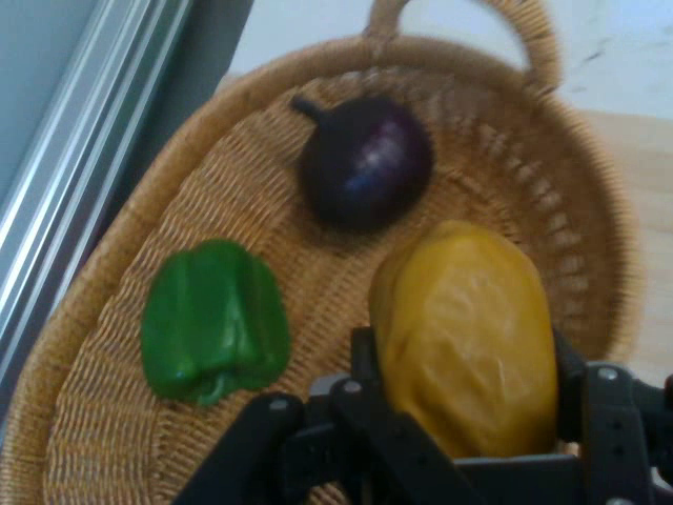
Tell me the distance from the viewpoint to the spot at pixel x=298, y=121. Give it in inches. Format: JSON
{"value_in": 15}
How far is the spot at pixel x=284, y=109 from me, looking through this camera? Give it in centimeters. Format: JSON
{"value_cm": 39}
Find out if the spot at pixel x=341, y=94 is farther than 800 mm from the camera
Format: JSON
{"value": false}
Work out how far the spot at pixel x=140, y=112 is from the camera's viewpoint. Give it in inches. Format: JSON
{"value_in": 18}
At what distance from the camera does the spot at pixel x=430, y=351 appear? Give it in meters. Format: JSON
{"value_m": 0.15}
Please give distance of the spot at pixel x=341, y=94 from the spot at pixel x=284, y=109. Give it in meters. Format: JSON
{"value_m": 0.04}
